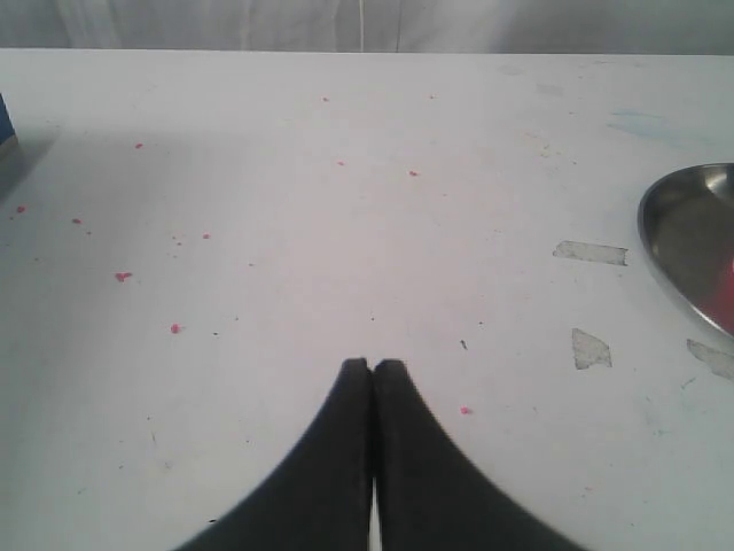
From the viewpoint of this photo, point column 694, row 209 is 0.44 meters away.
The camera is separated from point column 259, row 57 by 0.68 meters.
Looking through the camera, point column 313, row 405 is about 0.29 meters away.
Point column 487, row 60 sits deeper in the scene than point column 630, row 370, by 0.39 meters.
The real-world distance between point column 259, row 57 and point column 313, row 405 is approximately 0.51 meters.
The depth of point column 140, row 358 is 0.31 meters.
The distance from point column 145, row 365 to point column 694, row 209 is 0.41 meters.
